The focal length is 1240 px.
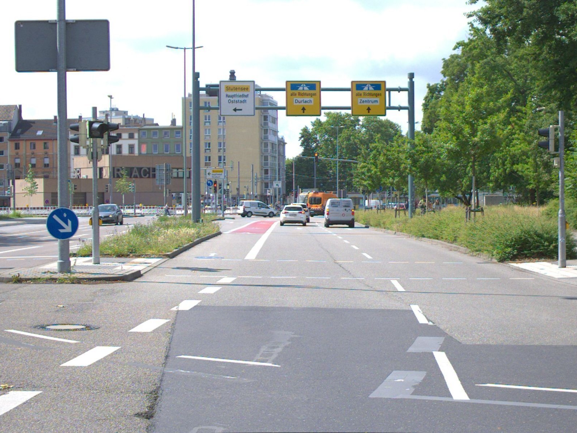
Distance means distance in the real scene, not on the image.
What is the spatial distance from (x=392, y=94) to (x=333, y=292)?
42.2 meters

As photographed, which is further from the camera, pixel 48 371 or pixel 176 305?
pixel 176 305

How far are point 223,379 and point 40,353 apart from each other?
2.48m

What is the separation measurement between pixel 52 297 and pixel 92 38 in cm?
666

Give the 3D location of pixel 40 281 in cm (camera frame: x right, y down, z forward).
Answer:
(-431, 113, 2154)

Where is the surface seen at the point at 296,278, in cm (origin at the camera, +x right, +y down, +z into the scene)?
(15, 117, 2373)

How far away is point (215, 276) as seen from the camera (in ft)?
78.3

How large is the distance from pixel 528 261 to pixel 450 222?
14441mm

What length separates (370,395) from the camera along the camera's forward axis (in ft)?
30.9

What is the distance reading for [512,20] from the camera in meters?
49.3

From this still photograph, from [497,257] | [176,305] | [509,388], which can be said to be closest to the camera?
[509,388]

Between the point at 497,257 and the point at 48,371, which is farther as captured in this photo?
the point at 497,257

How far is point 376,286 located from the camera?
21.5 m

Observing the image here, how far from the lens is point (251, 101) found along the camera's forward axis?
200 feet

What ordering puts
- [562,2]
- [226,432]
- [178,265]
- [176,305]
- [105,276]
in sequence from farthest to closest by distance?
[562,2] > [178,265] > [105,276] > [176,305] > [226,432]

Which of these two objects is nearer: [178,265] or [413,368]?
[413,368]

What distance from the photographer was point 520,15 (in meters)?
48.4

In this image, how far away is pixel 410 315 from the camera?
16043 mm

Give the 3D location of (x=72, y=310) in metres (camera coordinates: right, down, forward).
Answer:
(-2.82, 1.21, 16.18)

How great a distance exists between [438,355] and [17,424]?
16.0 feet

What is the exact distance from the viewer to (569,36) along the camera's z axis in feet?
179

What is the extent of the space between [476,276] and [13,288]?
30.8ft

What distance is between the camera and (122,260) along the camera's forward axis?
2752 cm
